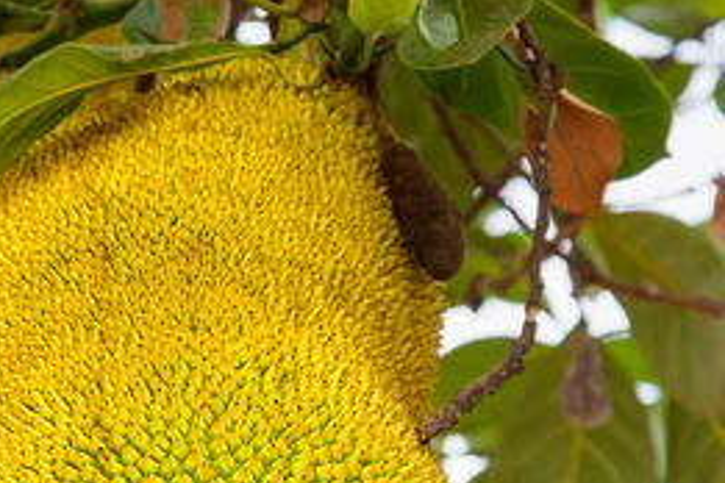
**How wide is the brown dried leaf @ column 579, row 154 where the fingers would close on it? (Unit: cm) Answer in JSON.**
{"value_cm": 4.4}

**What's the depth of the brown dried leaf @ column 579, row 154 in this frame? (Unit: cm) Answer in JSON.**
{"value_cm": 139.0}

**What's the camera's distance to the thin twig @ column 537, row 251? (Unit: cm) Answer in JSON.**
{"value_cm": 126.3}

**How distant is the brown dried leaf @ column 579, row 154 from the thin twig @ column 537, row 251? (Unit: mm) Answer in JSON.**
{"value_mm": 145}

